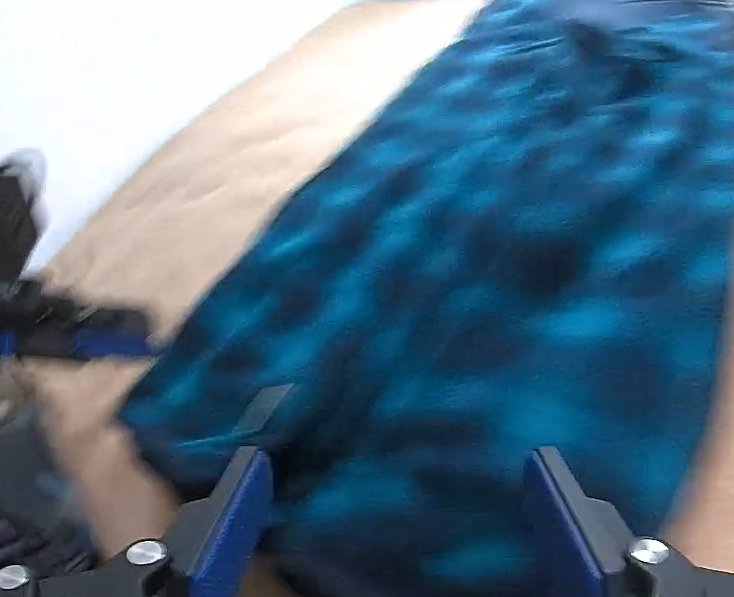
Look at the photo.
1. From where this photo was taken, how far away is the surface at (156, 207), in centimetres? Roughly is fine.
Roughly 47 cm from the viewpoint.
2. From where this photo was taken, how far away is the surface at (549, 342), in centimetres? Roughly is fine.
Roughly 21 cm from the viewpoint.
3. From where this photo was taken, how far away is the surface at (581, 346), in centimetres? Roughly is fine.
Roughly 20 cm from the viewpoint.
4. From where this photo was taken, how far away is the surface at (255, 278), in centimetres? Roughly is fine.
Roughly 29 cm from the viewpoint.
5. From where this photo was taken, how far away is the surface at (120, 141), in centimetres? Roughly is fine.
Roughly 53 cm from the viewpoint.
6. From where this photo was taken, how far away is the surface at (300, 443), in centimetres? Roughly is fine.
Roughly 21 cm from the viewpoint.
